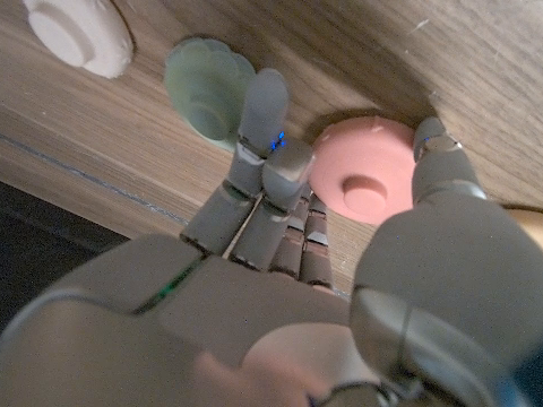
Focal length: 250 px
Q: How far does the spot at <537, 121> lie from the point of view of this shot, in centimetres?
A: Its depth is about 10 centimetres.
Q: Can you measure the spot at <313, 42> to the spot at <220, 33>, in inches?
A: About 2 inches.
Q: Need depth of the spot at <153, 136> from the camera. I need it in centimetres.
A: I'd say 24 centimetres.
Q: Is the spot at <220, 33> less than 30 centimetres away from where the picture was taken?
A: Yes.
